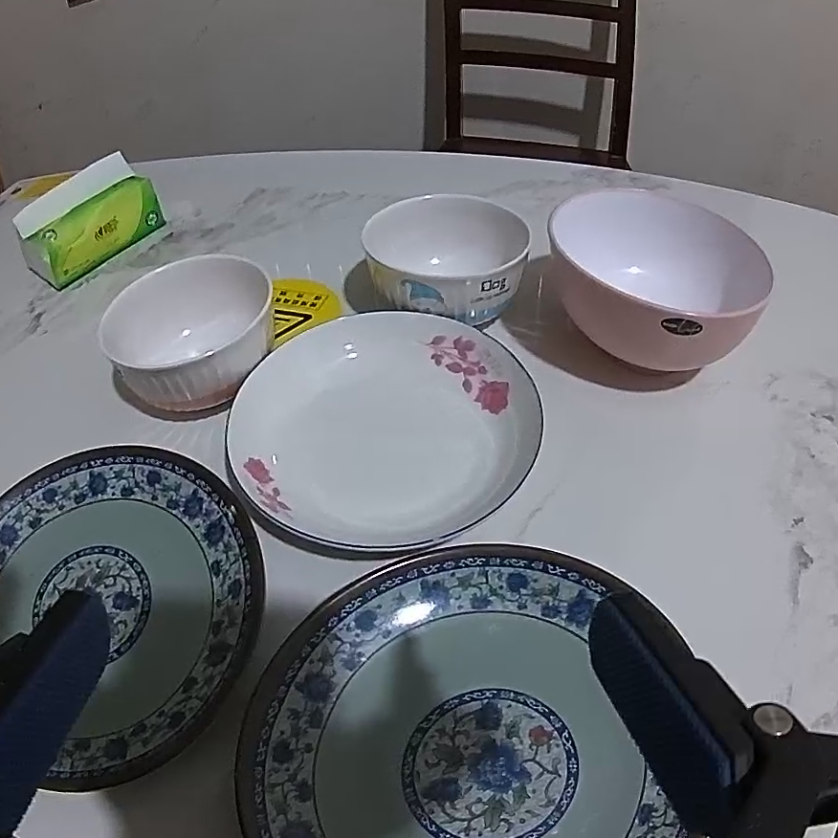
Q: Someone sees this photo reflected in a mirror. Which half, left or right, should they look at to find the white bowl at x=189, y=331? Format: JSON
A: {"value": "right"}
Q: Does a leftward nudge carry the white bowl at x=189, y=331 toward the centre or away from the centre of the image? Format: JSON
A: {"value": "away from the centre"}
